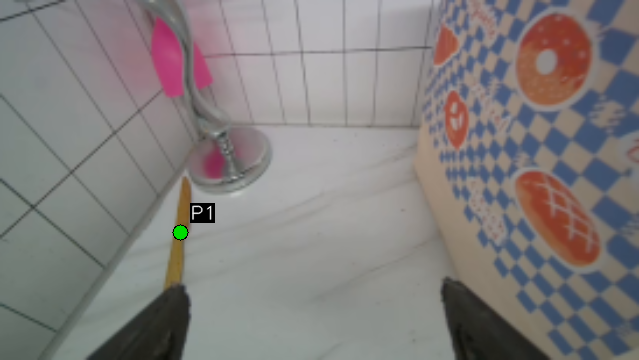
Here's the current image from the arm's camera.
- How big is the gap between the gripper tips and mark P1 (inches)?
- 13.1 inches
